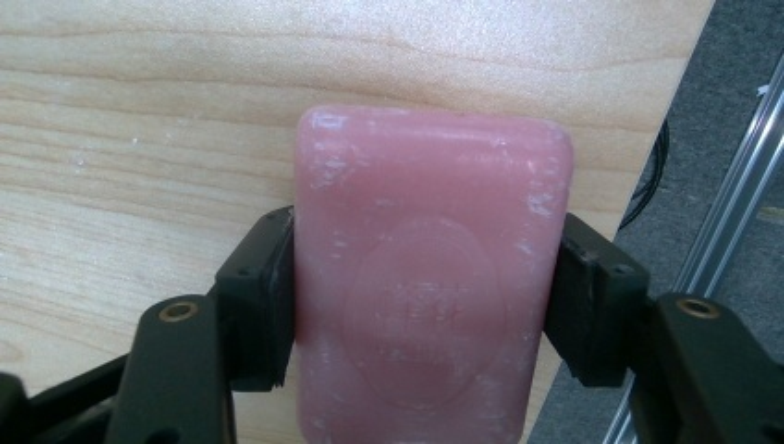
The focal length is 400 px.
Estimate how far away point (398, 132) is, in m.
0.07
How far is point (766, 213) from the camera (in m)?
0.80
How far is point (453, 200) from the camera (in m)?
0.07
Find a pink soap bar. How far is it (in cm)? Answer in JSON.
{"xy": [433, 187], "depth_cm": 7.0}
